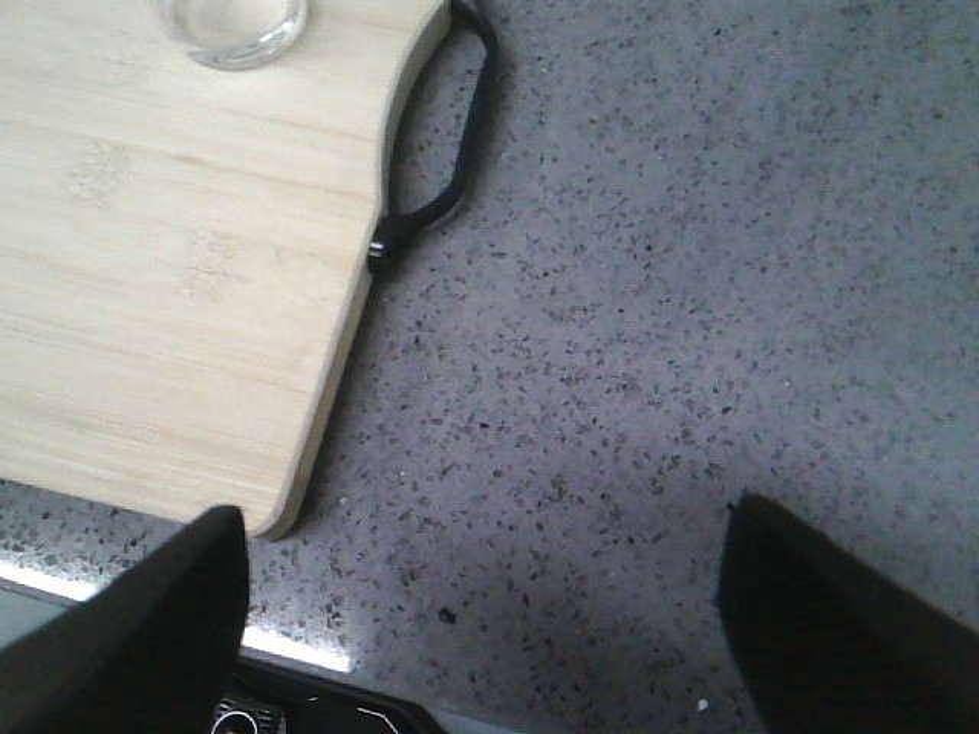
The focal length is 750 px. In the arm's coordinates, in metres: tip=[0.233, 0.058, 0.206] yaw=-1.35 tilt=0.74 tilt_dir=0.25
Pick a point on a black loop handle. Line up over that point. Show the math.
Black loop handle: at (395, 230)
Going straight down, the gripper lands at: (509, 593)
Error right in the picture ~ -0.029 m
Error up in the picture ~ 0.101 m
Picture right, in the arm's axes = (cos(yaw), sin(yaw)) = (cos(-1.35), sin(-1.35)) = (0.219, -0.976)
Picture up, in the arm's axes = (-sin(yaw), cos(yaw)) = (0.976, 0.219)
Move = error right * picture right + error up * picture up = -0.029 * (0.219, -0.976) + 0.101 * (0.976, 0.219) = (0.092, 0.050) m
New position = tip + move = (0.233, 0.058) + (0.092, 0.050) = (0.325, 0.108) m
Distance to move = sqrt(0.092**2 + 0.050**2) = 0.105 m
Lined up before the move (within 0.02 m)? 0.105 >= 0.02, so no
